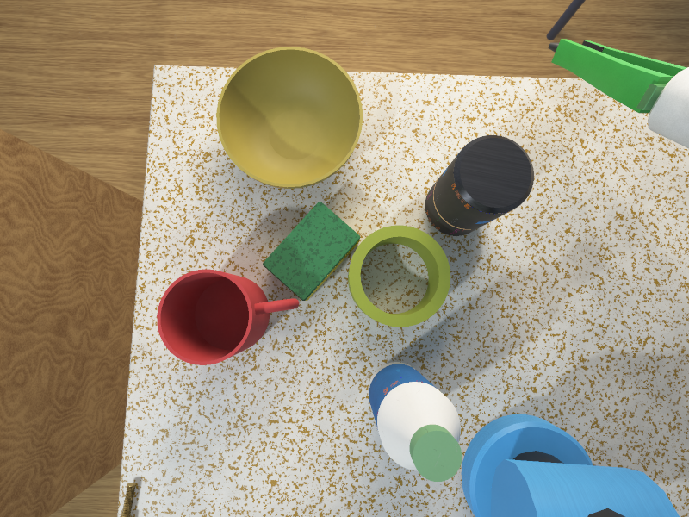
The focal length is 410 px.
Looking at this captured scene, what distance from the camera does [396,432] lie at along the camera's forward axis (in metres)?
0.28

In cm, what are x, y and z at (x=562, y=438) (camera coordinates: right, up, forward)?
(21.0, -17.2, 39.4)

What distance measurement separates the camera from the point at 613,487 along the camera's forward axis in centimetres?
30.4

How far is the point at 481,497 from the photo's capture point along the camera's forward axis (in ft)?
1.27

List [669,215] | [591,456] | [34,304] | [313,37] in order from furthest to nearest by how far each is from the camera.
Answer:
[313,37] → [34,304] → [669,215] → [591,456]

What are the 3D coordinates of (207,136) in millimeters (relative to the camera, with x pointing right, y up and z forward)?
(-153, 136, 458)

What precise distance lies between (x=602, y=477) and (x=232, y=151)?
430 mm

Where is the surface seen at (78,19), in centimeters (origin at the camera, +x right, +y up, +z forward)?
(-86.4, 77.7, 133.5)

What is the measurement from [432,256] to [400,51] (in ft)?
3.79

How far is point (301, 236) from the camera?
409 millimetres

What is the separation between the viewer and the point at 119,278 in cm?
107.4

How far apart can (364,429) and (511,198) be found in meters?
0.27

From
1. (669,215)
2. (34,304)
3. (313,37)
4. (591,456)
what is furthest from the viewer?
(313,37)

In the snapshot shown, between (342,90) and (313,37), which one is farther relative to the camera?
(313,37)

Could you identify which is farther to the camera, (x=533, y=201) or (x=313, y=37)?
(x=313, y=37)

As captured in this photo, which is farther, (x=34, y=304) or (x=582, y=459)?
(x=34, y=304)

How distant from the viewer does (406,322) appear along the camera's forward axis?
391 millimetres

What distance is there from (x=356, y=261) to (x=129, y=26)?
139.8 cm

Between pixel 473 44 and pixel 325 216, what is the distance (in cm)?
121.8

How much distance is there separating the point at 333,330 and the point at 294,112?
244 mm

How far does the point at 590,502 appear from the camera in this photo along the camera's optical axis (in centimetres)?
29.3

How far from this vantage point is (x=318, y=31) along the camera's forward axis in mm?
1338

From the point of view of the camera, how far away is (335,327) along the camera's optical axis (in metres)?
0.44
